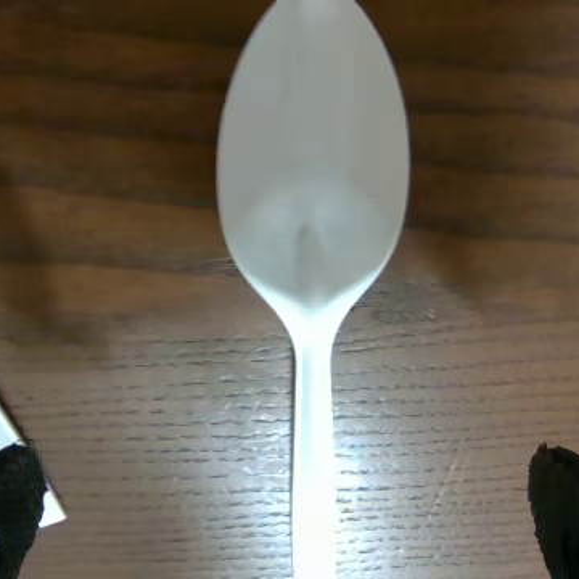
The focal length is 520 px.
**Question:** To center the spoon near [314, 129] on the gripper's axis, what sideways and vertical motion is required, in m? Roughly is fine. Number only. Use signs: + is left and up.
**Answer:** [-0.01, 0.06]

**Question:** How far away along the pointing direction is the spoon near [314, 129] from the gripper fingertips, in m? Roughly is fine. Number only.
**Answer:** 0.03

